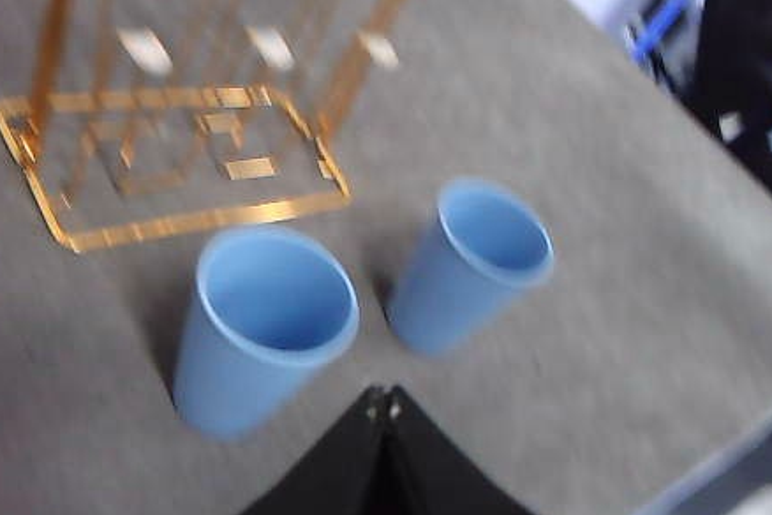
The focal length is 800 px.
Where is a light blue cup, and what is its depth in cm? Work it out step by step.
Location: (274, 307)
Opposite edges: (249, 429), (291, 229)
Size in the image = √((291 − 249)² + (429 − 229)²) = 204 px
Actual size ≈ 11.3 cm
Depth = focal length × actual size / size in the image = 800 × 11.3 / 204 = 44.3 cm
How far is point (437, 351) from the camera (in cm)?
56.4
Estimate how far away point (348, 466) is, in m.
0.101
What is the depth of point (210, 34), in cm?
69.3
